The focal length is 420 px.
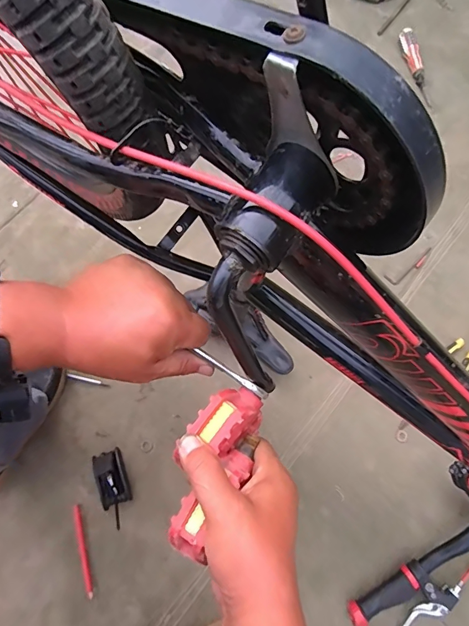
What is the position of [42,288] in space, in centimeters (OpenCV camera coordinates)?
(-13.4, -1.7, 29.2)

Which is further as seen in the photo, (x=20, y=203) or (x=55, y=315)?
(x=20, y=203)

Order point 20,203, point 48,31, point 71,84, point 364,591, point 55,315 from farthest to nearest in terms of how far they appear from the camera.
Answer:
point 20,203 > point 364,591 > point 55,315 > point 71,84 > point 48,31

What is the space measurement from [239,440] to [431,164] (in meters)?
0.24

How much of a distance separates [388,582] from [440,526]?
4.57 inches

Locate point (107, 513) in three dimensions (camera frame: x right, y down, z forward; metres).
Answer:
(-0.203, 0.322, 0.671)

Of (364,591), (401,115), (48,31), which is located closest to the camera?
(401,115)

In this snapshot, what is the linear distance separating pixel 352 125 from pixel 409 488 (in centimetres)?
63.0

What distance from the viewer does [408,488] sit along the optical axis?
2.206 ft

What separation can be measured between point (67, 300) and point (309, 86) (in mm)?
206

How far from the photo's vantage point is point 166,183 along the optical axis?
10.81 inches

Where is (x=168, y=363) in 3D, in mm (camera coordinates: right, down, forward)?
(-52, 40, 333)

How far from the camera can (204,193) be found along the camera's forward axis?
266mm

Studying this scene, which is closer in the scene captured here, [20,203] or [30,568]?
[30,568]

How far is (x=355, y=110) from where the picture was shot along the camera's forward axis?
0.715 feet

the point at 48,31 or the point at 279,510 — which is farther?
the point at 279,510

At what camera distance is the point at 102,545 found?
0.66 meters

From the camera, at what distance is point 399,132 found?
19.6 centimetres

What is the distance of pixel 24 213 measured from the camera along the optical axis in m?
0.83

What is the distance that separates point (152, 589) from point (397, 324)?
61.2 cm

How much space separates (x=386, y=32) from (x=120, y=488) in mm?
1074

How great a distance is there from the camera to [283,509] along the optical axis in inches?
11.17

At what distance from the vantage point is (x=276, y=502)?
28.6 cm
